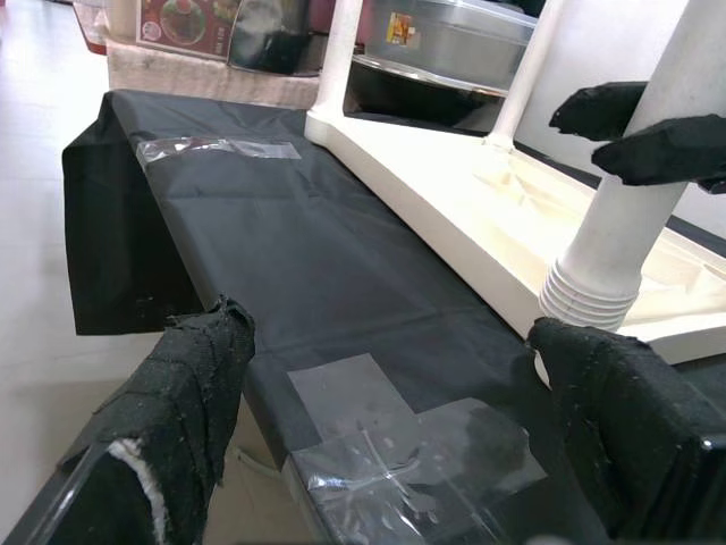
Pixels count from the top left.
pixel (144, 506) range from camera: 6.2 centimeters
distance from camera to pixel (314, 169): 54.5 centimeters
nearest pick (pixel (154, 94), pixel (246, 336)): pixel (246, 336)
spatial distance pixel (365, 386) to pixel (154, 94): 61.1 centimeters
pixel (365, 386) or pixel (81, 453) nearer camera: pixel (81, 453)
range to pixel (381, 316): 32.5 centimeters
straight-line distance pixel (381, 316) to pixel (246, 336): 22.9 centimeters
